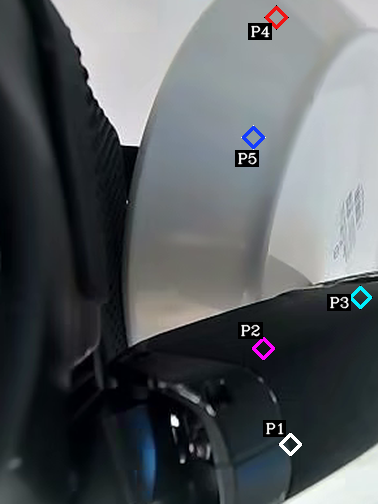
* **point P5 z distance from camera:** 4 in
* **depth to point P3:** 3 in
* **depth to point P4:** 5 in
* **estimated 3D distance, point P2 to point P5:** 2 in
